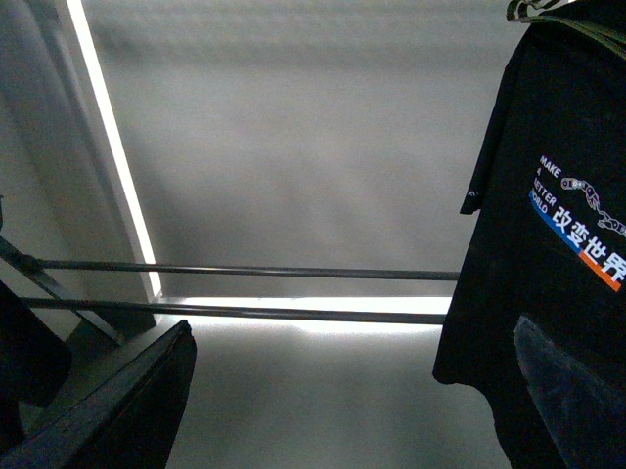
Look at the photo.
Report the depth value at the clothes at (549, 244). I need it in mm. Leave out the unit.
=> 591
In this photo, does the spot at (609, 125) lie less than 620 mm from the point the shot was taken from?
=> Yes.
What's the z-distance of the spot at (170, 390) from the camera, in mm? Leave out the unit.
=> 85
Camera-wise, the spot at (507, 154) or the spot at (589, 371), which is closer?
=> spot at (589, 371)
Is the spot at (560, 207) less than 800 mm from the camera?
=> Yes.
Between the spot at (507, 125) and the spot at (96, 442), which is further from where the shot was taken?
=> spot at (507, 125)
